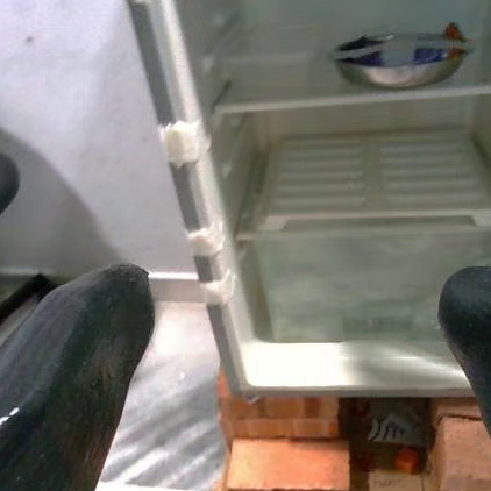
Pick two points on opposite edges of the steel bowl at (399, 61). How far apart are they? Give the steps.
Actual size ≈ 14.4 cm
Edge pixels: (333, 61), (462, 61)
Apparent size = 462 − 333 = 129 px
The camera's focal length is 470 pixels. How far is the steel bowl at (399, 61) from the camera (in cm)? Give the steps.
Distance from the camera = focal length × actual size / apparent size = 470 × 14.4 / 129 = 52.5 cm
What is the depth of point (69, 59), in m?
0.906
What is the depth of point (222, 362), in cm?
71.0
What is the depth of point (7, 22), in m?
0.881
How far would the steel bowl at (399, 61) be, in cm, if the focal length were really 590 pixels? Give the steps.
Distance from the camera = focal length × actual size / apparent size = 590 × 14.4 / 129 = 65.9 cm
